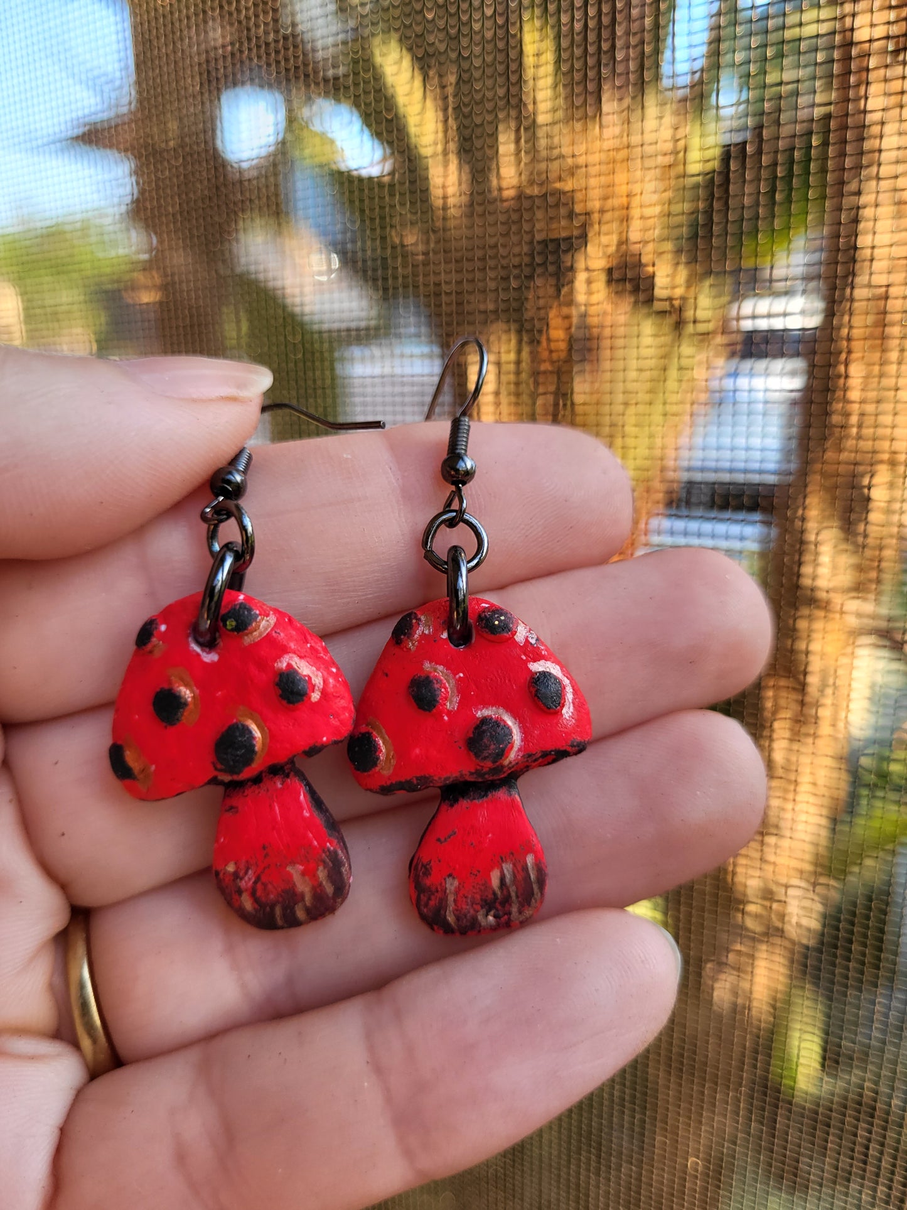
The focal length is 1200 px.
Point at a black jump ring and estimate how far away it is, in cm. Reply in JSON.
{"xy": [215, 594], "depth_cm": 12.3}
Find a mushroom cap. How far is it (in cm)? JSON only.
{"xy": [224, 699], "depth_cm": 12.4}
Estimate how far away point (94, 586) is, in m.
0.13
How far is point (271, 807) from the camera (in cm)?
12.5
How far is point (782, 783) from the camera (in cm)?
15.5
